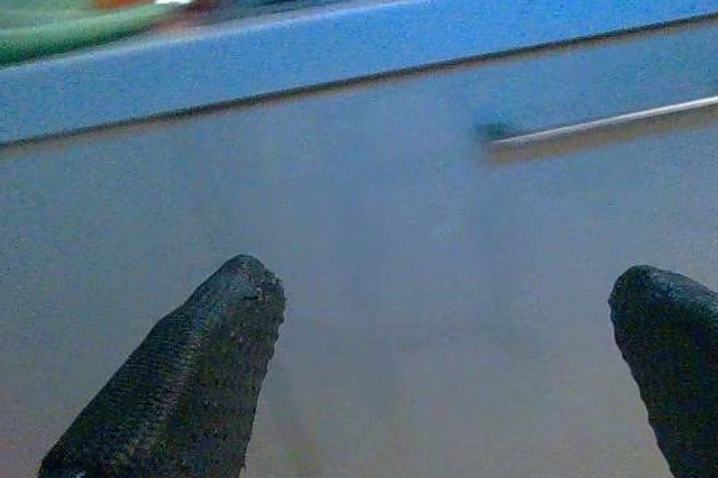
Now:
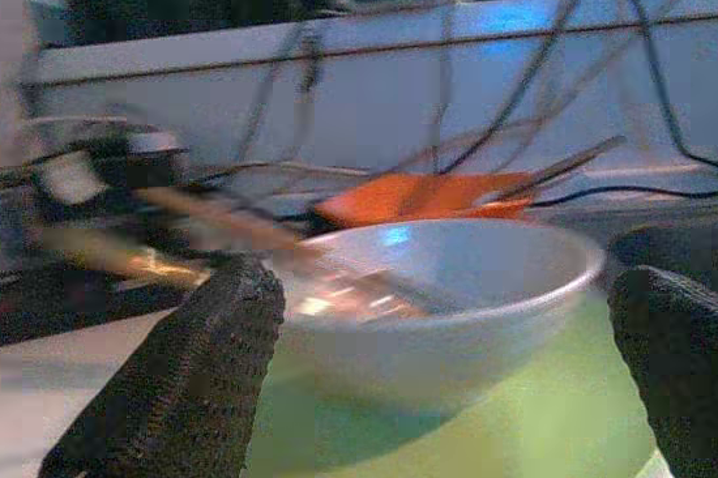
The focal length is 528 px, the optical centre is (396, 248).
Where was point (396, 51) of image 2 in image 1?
out of view
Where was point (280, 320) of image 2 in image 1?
on the gripper
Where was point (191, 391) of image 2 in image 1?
on the gripper
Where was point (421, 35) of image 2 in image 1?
out of view
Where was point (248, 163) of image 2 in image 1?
out of view
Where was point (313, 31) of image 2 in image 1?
out of view
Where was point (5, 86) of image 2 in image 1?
out of view
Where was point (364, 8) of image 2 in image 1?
out of view
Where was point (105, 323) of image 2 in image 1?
out of view
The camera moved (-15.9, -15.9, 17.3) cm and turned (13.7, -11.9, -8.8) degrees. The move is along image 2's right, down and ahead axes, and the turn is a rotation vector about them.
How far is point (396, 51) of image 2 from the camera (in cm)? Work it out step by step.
Same point in image 1: out of view, so can't triangulate
Depth by eye ≈ 59.2 cm
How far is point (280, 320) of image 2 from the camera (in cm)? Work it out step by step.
Same point in image 1: it moves with the camera, so can't triangulate
Depth by eye ≈ 10.4 cm
